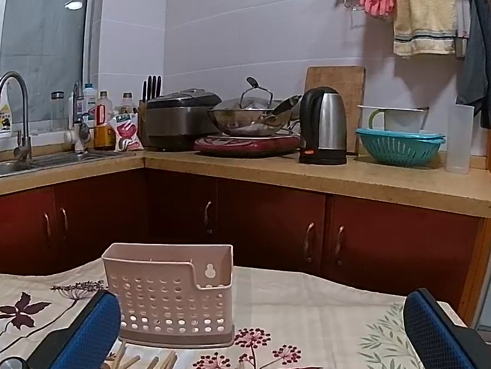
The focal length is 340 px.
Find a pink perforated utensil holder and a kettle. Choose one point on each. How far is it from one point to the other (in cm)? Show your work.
Pink perforated utensil holder: at (174, 291), depth ≈ 45.2 cm
Kettle: at (322, 113), depth ≈ 97.0 cm
Gap in the image plane ≈ 47.6 cm
Depth gap = 97.0 − 45.2 = 51.8 cm
Total distance = √(gap in the image plane² + depth gap²) = √(47.6² + 51.8²) = 70.3 cm
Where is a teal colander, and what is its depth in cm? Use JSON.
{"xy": [390, 148], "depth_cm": 100.3}
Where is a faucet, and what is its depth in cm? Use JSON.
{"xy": [22, 153], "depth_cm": 114.6}
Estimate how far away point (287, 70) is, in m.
1.45
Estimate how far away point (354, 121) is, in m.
1.27
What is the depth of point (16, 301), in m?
0.53
